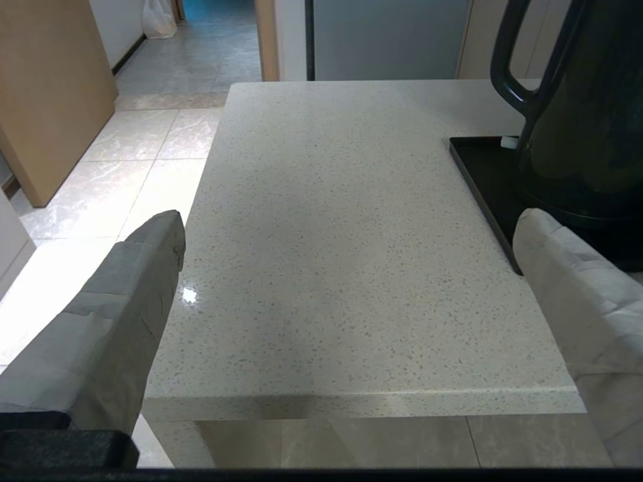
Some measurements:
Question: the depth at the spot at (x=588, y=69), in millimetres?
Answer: Roughly 398 millimetres.

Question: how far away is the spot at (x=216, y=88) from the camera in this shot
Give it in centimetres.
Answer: About 286.8 centimetres.

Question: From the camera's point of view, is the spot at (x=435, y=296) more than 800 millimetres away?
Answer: no

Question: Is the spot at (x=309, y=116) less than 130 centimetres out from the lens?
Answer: yes

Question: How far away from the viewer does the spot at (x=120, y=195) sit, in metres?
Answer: It's about 1.950 metres away.

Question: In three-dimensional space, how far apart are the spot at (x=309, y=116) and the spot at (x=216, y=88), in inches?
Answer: I'd say 95.6 inches.

